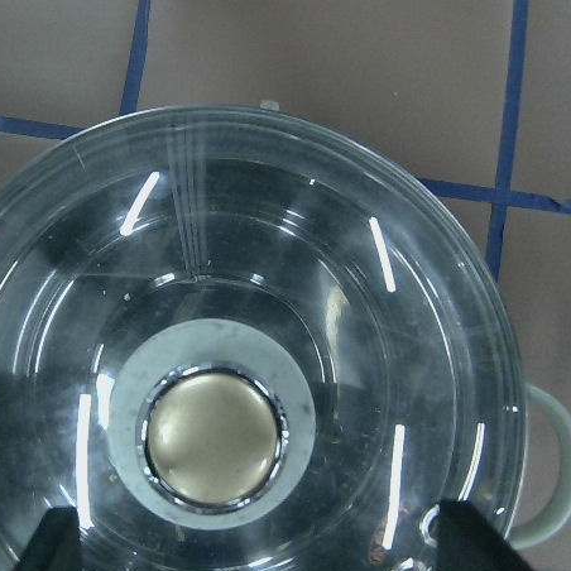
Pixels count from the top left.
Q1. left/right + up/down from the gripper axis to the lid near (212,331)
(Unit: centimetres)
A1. left: 1.1 cm, up: 4.5 cm

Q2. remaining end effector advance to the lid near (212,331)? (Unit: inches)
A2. about 1.2 in

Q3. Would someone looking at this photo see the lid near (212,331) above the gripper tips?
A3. yes

